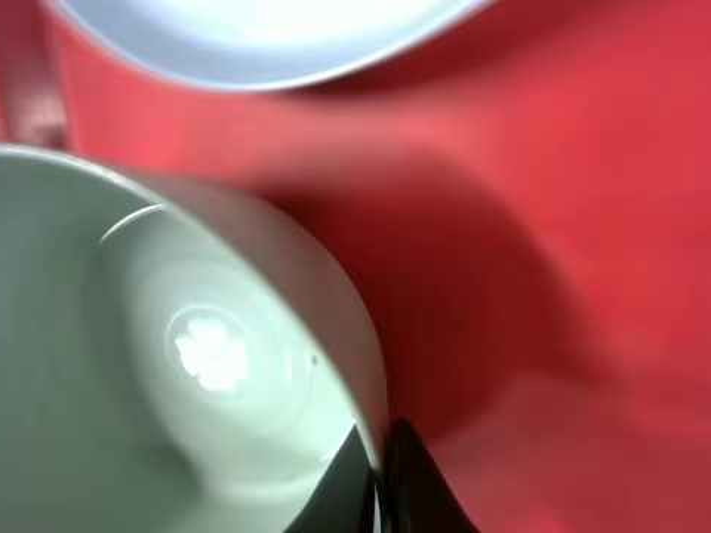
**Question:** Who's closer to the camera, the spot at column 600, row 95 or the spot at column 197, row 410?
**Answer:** the spot at column 600, row 95

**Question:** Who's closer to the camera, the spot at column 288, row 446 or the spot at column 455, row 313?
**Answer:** the spot at column 455, row 313

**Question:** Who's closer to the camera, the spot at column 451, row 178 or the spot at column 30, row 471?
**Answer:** the spot at column 451, row 178

